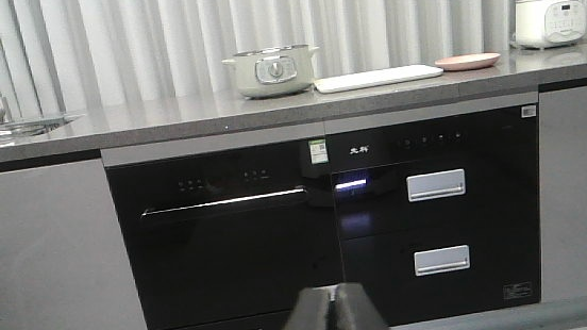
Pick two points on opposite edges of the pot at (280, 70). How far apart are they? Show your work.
Actual size: about 25.1 cm
Edges: (236, 76), (312, 66)
Size in pixels = sqrt((312 - 236)^2 + (76 - 66)^2) = 77 px
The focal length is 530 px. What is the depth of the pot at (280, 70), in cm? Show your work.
Distance = focal length * actual size / size in pixels = 530 * 25.1 / 77 = 172.8 cm
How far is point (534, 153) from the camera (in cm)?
147.3
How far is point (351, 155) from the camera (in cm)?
148.9
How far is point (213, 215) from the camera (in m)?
1.495
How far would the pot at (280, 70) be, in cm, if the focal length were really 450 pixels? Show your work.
Distance = focal length * actual size / size in pixels = 450 * 25.1 / 77 = 146.7 cm
